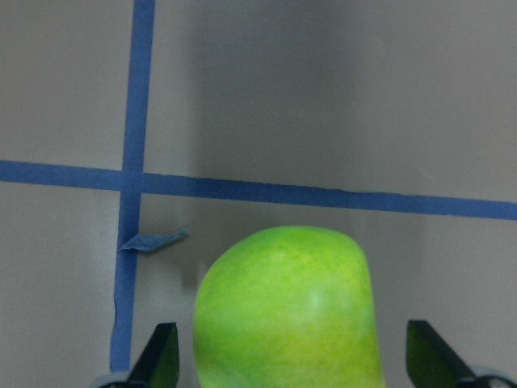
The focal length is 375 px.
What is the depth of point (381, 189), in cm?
19.8
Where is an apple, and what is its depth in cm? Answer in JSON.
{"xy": [287, 311], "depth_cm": 12.2}
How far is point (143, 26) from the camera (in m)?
0.178
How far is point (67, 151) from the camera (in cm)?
17.8
